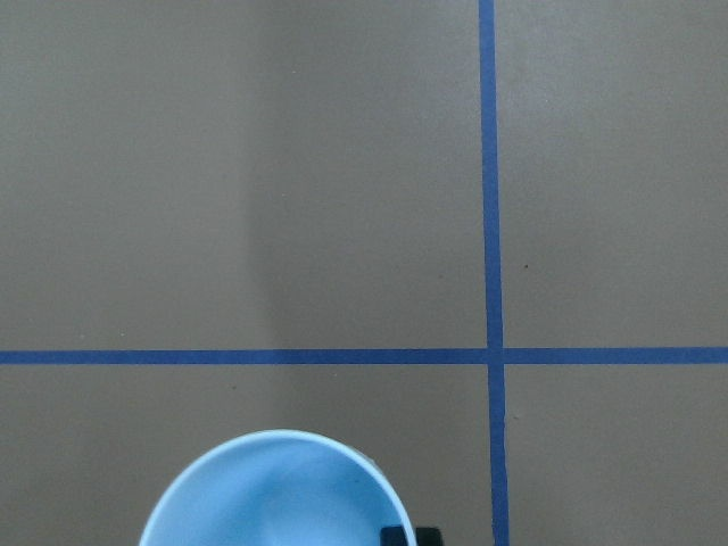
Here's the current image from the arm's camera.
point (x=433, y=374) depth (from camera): 13.4 inches
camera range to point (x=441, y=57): 14.1 inches
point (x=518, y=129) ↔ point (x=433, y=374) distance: 6.7 inches
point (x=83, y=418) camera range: 14.9 inches
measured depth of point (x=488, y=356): 13.2 inches
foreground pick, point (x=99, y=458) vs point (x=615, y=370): point (x=615, y=370)
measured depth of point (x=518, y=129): 13.6 inches
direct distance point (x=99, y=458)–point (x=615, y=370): 14.0 inches
